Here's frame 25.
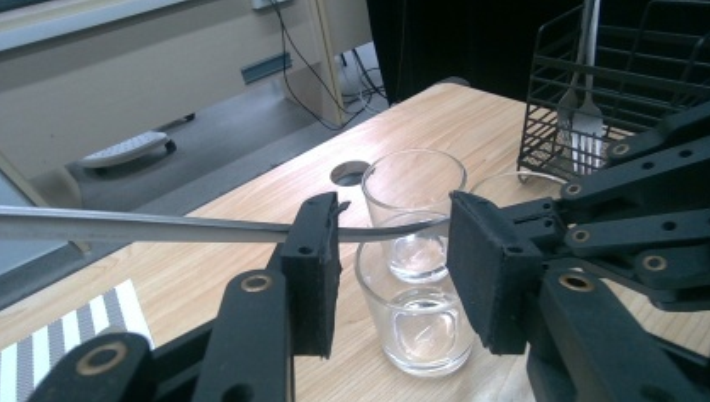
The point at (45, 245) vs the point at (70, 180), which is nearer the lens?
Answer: The point at (45, 245).
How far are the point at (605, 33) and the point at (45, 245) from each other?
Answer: Approximately 1.61 metres.
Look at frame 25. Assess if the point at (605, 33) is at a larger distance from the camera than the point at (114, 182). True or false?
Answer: False.
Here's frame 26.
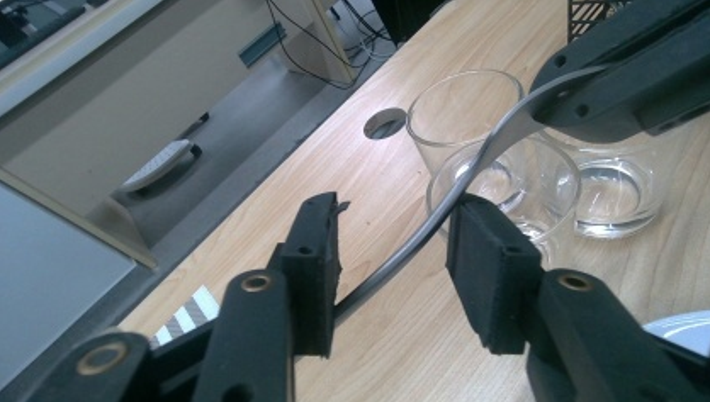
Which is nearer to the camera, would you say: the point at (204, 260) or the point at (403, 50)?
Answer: The point at (204, 260).
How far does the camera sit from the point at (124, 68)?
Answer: Approximately 1.14 metres.
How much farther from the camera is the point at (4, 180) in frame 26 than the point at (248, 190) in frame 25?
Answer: 0.62 metres.
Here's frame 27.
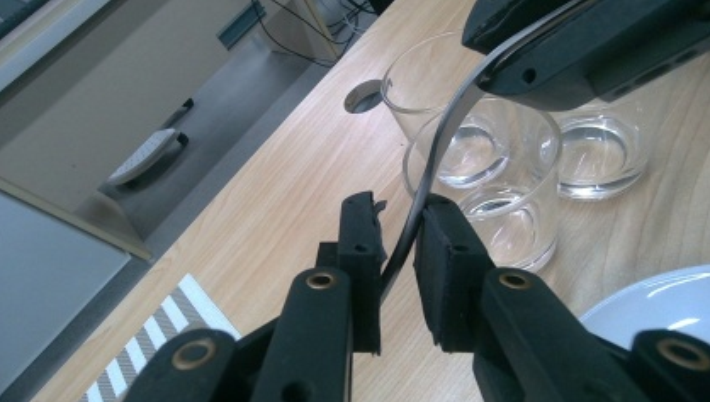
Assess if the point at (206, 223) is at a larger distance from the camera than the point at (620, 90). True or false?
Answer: True.
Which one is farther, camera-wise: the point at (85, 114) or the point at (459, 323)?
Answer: The point at (85, 114).
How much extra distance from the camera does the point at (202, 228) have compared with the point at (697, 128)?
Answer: Approximately 0.16 metres.
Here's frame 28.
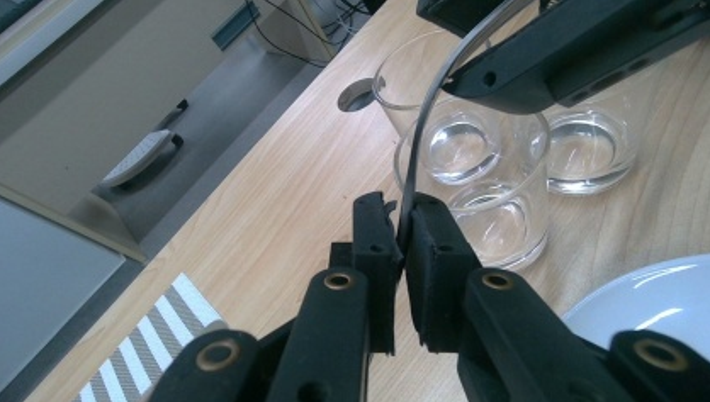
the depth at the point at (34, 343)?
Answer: Approximately 1.24 metres.
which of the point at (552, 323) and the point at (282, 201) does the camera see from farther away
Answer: The point at (282, 201).
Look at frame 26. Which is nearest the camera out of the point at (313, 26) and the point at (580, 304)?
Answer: The point at (580, 304).
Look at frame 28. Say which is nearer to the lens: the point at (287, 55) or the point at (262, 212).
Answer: The point at (262, 212).
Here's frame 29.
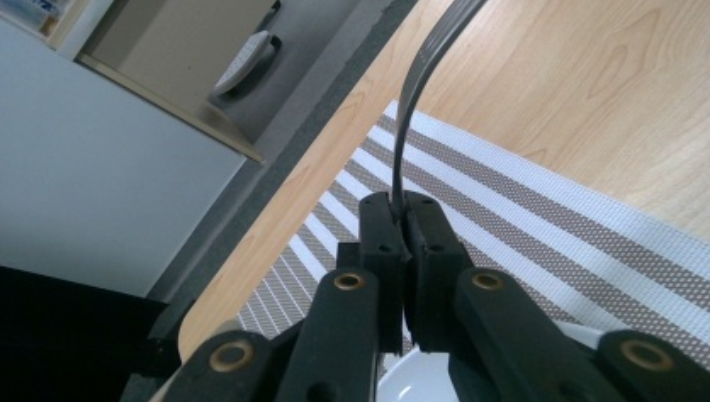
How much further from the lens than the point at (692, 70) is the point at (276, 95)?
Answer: Approximately 1.44 metres.
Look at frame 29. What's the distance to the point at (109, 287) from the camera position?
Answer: Approximately 1.37 metres.
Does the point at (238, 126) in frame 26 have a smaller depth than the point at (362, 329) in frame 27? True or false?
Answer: False.
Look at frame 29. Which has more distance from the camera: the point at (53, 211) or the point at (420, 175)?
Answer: The point at (53, 211).
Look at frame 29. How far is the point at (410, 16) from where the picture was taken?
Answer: Approximately 0.33 metres.
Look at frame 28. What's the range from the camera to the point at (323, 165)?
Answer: Approximately 0.35 metres.
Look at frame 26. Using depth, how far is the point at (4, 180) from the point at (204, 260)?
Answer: Approximately 1.08 metres.
